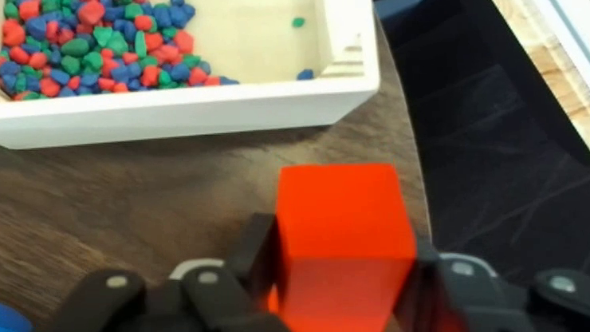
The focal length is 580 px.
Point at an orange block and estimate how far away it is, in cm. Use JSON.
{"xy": [347, 238], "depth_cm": 14.7}
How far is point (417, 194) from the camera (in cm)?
23.9
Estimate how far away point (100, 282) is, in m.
0.12
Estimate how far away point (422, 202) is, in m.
0.24
